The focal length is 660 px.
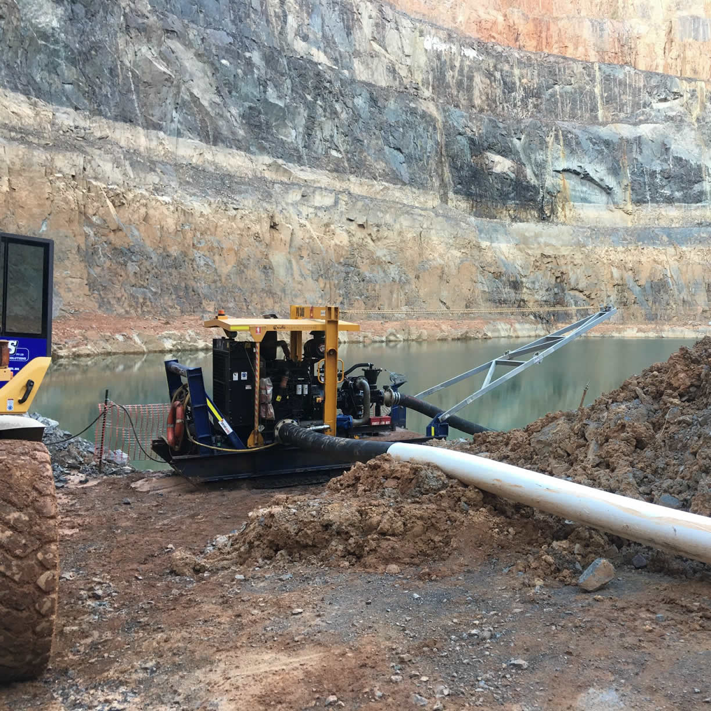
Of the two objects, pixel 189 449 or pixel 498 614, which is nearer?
pixel 498 614

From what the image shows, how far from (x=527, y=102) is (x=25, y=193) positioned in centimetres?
4622

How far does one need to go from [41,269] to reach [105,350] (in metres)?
23.0

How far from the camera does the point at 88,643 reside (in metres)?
3.71

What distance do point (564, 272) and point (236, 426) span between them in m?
48.7

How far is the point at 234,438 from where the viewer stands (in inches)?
313

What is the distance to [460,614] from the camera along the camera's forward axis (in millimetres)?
3721

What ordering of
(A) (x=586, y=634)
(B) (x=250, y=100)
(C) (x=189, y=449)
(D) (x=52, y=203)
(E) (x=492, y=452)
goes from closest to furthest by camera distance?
(A) (x=586, y=634), (E) (x=492, y=452), (C) (x=189, y=449), (D) (x=52, y=203), (B) (x=250, y=100)

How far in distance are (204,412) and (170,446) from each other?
82 cm

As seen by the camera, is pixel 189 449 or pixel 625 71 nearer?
pixel 189 449

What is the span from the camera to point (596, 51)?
70875 mm

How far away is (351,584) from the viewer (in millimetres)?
4227

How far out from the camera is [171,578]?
4770 millimetres

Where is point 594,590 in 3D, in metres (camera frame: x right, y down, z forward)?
(1.38, 1.36, 3.82)

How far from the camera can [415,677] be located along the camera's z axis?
3.12 metres

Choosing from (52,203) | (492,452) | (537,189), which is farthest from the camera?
(537,189)

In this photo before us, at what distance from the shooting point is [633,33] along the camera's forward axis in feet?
235

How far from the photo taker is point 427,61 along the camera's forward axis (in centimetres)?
5644

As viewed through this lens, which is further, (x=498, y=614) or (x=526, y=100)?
(x=526, y=100)

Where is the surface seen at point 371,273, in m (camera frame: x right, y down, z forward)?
(1.04, -5.30, 43.03)

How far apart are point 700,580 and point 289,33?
166 ft

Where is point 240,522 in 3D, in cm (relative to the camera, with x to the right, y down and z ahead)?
(-113, 164, 650)

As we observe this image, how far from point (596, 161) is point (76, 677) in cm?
6367
